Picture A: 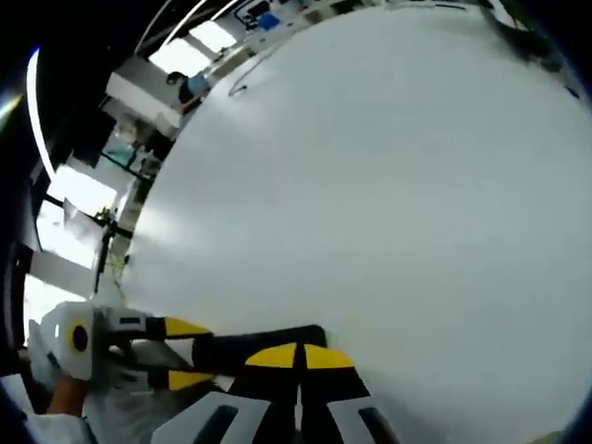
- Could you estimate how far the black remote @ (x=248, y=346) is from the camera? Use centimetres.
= 13.6
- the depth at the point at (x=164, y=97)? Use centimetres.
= 261.7
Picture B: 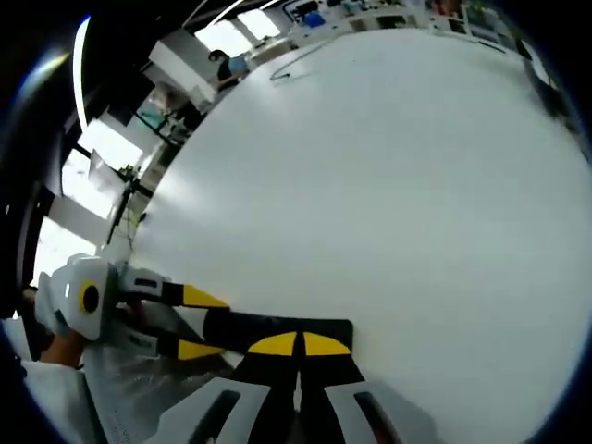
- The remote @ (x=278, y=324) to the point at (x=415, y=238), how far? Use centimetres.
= 11.9
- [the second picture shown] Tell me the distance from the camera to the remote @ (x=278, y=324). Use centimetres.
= 13.1
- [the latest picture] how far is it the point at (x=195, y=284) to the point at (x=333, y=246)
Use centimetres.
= 18.6
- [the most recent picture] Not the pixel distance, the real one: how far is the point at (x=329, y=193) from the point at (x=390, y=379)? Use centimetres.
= 16.4
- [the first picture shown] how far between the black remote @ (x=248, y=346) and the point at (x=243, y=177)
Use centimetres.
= 20.0
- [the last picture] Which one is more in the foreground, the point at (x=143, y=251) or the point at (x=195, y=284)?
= point at (x=195, y=284)
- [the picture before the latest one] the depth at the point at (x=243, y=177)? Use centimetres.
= 26.3
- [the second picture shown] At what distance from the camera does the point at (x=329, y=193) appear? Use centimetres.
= 18.1
